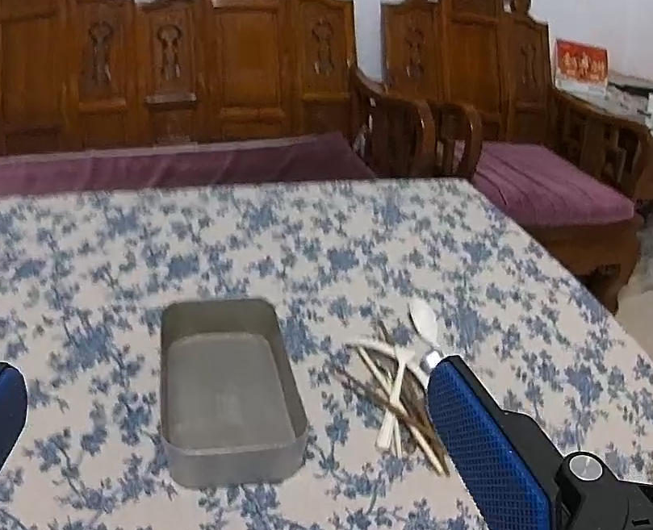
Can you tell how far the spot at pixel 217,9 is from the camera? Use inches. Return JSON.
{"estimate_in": 54.0}
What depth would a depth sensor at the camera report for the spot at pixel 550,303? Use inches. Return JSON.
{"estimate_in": 26.5}
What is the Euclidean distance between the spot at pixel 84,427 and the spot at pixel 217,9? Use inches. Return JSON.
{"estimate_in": 53.4}
